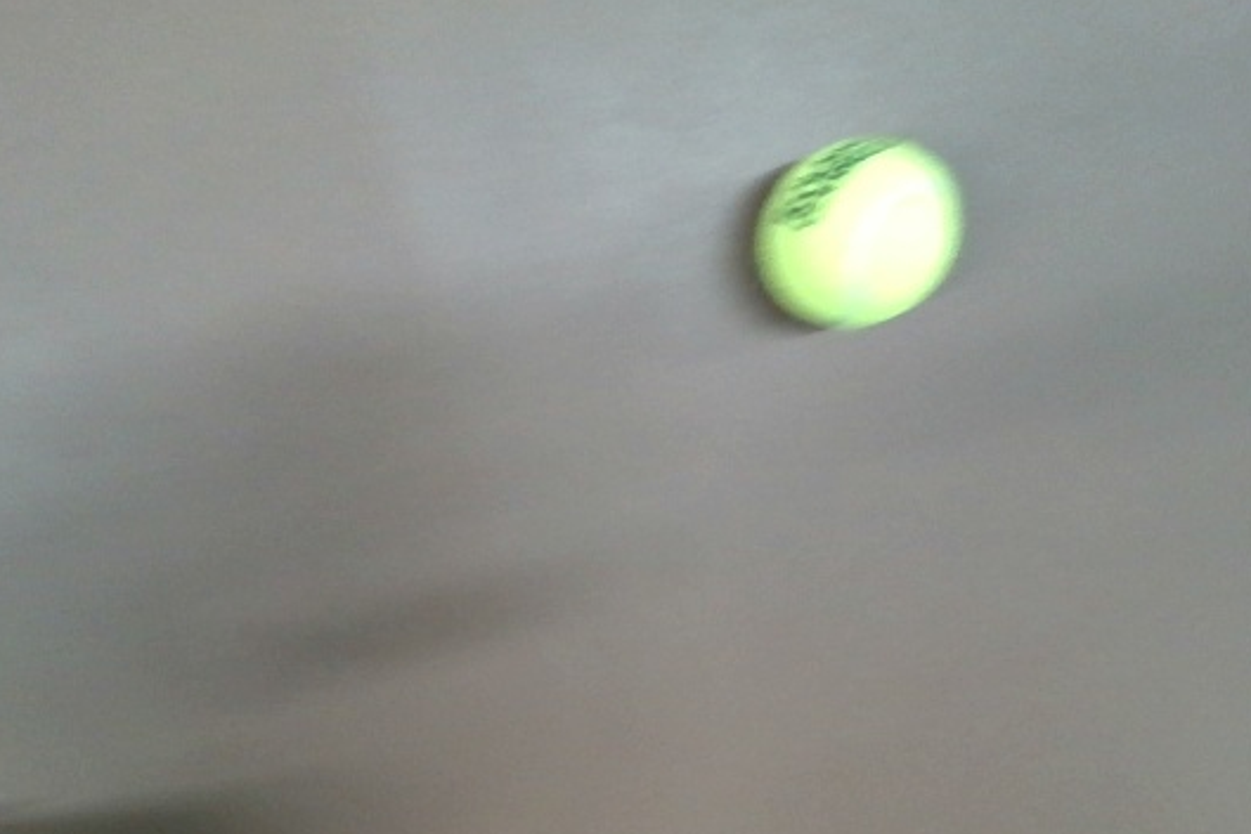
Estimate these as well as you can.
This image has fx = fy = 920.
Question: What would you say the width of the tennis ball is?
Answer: roughly 73 mm

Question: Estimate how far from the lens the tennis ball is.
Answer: roughly 316 mm

